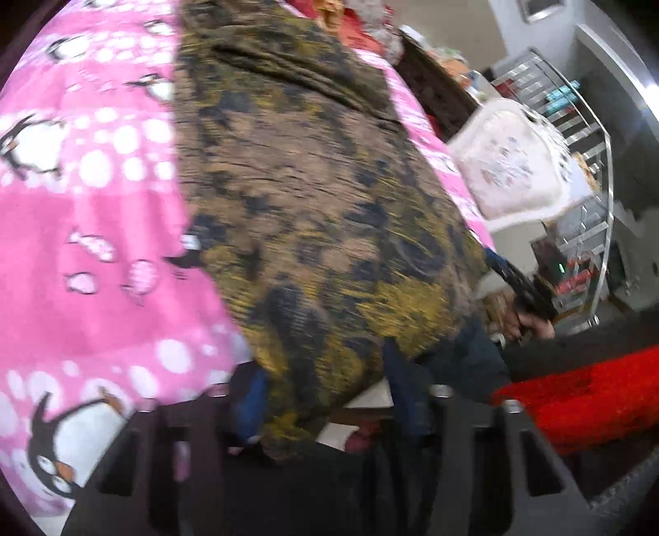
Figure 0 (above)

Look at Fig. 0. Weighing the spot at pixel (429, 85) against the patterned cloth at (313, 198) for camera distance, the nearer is the patterned cloth at (313, 198).
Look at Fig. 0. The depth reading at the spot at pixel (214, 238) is 0.116 meters.
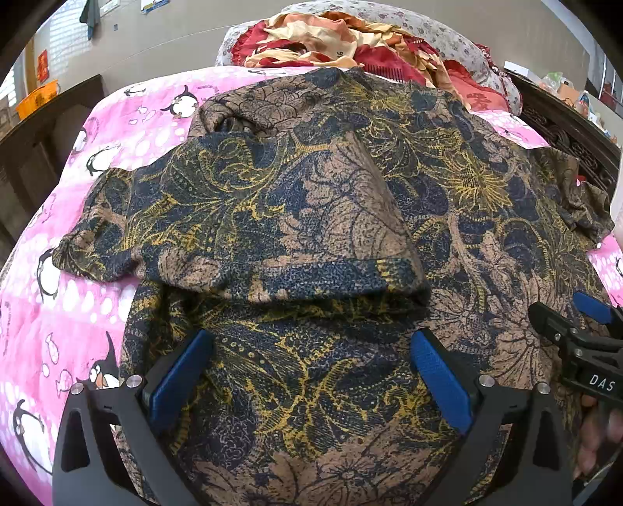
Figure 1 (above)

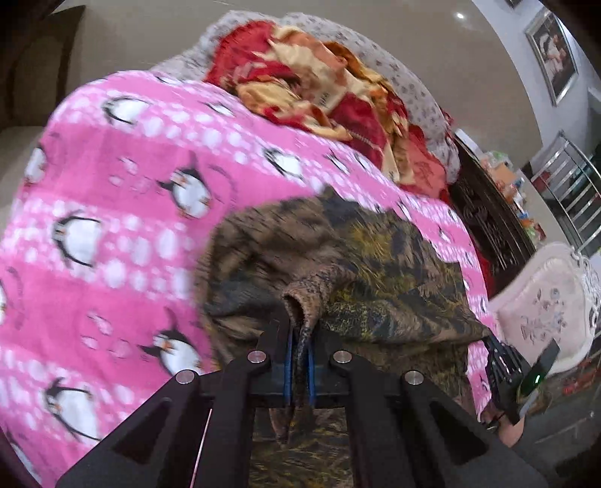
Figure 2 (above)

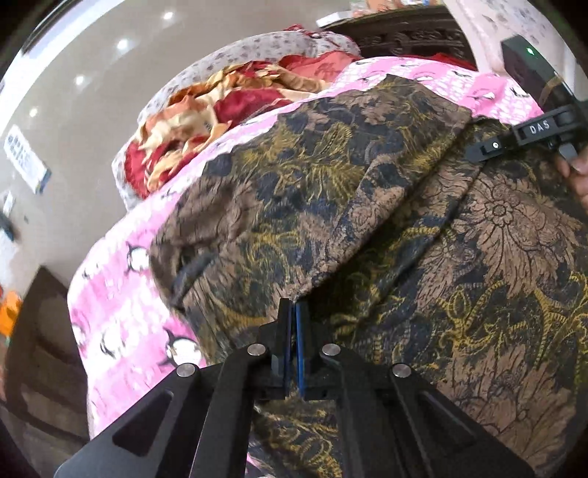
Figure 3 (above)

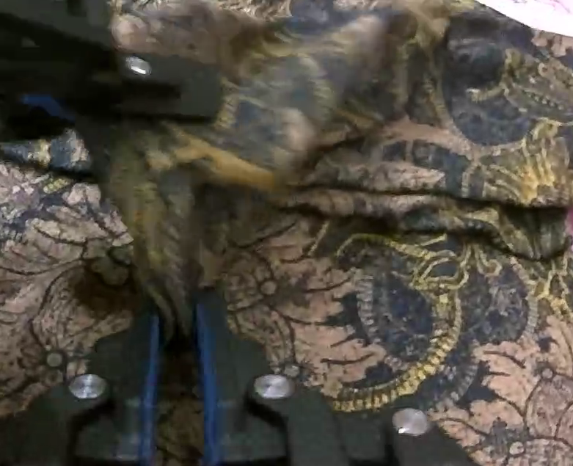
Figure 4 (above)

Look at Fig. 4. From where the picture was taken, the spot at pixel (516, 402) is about 0.138 meters away.
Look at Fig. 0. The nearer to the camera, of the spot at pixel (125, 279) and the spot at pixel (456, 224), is the spot at pixel (125, 279).
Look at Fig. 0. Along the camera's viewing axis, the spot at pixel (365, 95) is 0.333 meters out.
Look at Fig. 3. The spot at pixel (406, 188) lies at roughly 0.156 meters from the camera.
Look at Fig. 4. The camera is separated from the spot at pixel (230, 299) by 0.152 meters.
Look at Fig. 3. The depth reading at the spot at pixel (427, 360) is 0.099 meters.
